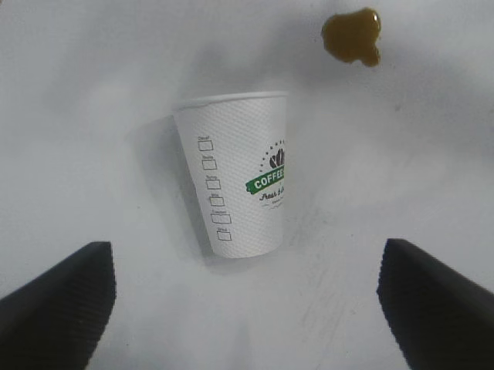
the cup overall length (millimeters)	112
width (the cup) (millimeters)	65
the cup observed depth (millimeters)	261
